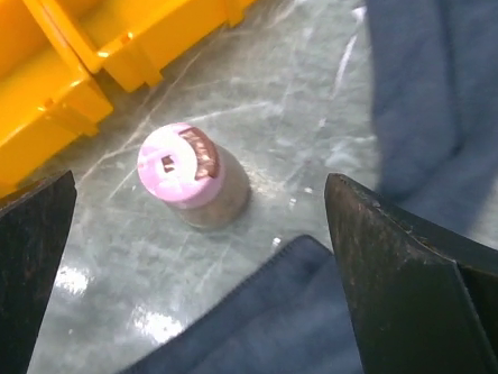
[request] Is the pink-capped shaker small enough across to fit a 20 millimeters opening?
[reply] nope
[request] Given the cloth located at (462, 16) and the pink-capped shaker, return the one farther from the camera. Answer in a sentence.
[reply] Of the cloth located at (462, 16) and the pink-capped shaker, the more distant from the viewpoint is the cloth.
